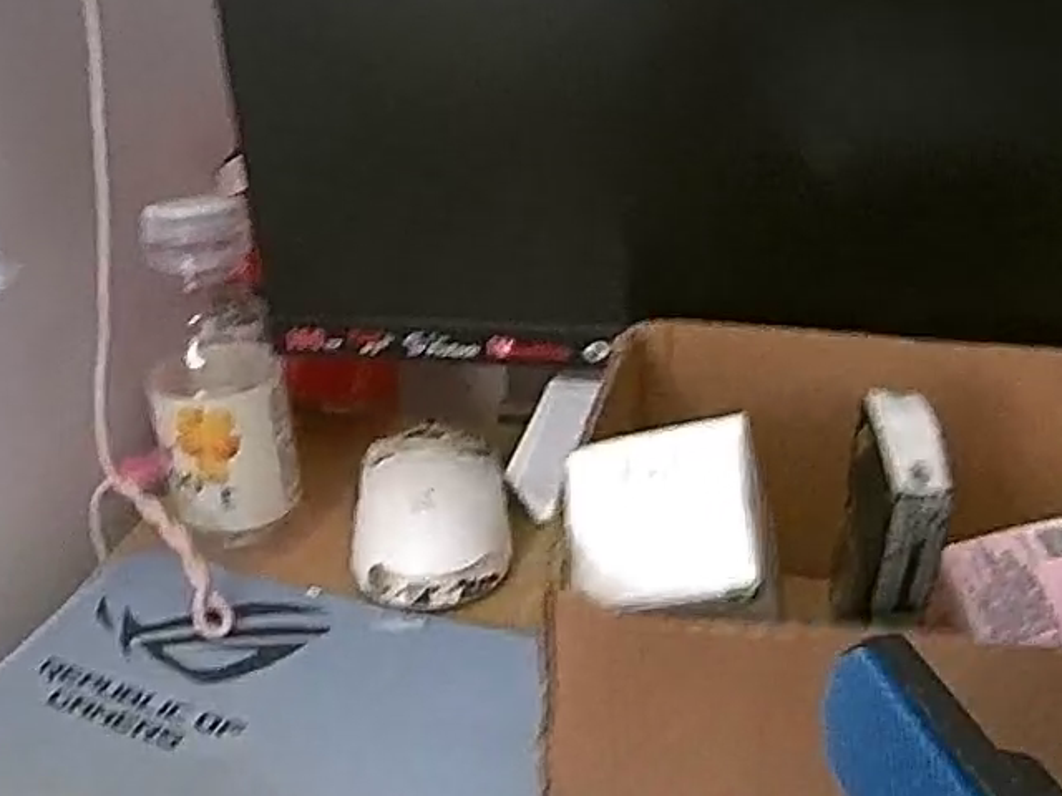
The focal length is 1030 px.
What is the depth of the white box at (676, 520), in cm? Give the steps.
Actual size ≈ 4.8 cm
Edge pixels: (564, 529), (765, 514)
Size in pixels = √((765 - 564)² + (529 - 514)²) = 202 px
Distance = focal length × actual size / size in pixels = 1030 × 4.8 / 202 = 24.5 cm
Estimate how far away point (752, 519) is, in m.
0.222
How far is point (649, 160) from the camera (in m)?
0.315
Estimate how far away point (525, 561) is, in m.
0.398
